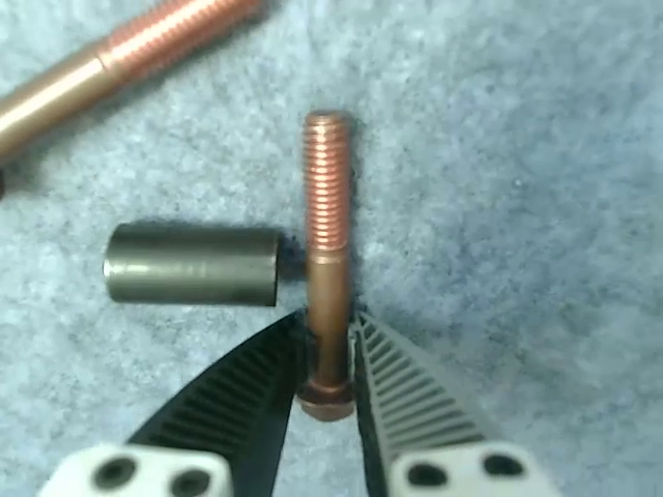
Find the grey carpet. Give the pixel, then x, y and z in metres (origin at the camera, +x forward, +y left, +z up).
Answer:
(518, 206), at (0.107, -0.043, 0.009)

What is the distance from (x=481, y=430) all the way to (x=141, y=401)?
3.85 inches

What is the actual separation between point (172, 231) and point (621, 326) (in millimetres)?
118

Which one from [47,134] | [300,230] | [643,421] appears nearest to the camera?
[47,134]

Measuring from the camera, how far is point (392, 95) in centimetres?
9.3

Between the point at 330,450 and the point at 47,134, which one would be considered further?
the point at 330,450

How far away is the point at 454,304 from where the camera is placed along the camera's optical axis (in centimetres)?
12.1

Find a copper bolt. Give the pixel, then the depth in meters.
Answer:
[326, 238], 0.100 meters

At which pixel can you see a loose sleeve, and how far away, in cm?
(194,264), 9.4 cm

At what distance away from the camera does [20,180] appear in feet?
0.326

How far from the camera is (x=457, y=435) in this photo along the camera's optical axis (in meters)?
0.079

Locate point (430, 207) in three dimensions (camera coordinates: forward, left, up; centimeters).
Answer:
(10.6, -2.2, 0.9)

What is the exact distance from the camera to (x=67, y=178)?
100mm

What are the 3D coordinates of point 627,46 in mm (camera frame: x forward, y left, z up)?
(89, -57, 39)

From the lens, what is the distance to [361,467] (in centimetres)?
15.4

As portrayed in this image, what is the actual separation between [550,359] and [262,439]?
87mm

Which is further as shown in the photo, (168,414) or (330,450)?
(330,450)

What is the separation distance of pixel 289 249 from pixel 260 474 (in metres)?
0.048

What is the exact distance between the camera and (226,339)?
12.4 cm

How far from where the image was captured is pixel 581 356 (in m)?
0.132
